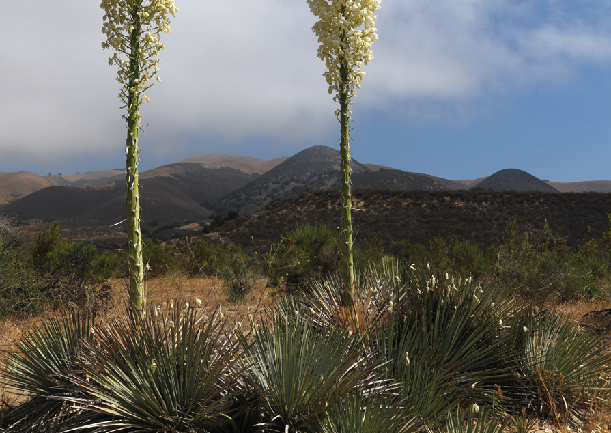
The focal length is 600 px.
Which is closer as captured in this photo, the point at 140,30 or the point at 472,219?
the point at 140,30

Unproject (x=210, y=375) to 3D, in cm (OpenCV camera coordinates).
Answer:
(-66, 110, 437)

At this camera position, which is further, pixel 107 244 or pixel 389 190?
pixel 389 190

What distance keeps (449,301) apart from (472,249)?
8473 mm

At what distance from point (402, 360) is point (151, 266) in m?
10.3

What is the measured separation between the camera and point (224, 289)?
1215cm

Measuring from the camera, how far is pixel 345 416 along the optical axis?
153 inches

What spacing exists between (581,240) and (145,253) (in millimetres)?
20016

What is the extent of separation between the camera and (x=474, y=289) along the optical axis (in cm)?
589

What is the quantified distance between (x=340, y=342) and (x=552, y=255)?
32.2 ft

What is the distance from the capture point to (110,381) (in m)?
4.37

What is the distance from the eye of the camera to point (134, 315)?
15.6ft

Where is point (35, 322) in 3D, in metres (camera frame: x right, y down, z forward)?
(-3.43, 1.33, 7.99)

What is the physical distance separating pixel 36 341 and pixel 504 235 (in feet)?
63.0

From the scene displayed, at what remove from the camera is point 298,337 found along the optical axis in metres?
4.33

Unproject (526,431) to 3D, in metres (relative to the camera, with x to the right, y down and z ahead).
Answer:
(1.73, 1.66, 4.80)

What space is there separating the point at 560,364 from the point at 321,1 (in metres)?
4.23

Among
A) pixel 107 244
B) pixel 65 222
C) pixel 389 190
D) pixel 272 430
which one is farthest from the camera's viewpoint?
pixel 65 222

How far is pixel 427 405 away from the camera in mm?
4419

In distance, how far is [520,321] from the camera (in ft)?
18.9

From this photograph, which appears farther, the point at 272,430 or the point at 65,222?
the point at 65,222

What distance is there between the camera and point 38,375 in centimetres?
516

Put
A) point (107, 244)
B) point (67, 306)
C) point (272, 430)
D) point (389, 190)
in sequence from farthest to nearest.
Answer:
point (389, 190)
point (107, 244)
point (67, 306)
point (272, 430)
